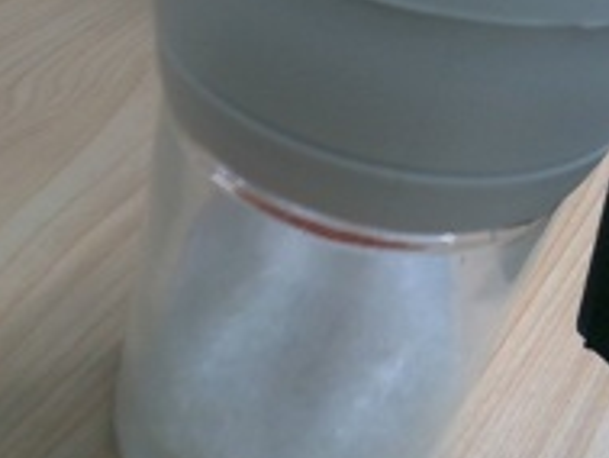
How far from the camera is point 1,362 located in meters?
0.16

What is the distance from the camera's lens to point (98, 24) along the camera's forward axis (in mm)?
263

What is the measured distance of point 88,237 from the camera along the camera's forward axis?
189 millimetres

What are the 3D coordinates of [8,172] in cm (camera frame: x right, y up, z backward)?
(-8.9, 1.7, -19.8)

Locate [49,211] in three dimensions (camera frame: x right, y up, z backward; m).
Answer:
(-0.073, 0.005, -0.192)

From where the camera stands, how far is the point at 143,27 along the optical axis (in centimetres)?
26.7

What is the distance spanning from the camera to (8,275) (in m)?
0.17

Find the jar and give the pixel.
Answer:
[346,295]

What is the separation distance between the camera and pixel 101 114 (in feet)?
0.74

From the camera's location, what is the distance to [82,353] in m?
0.17

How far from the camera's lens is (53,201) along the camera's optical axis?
0.19 meters
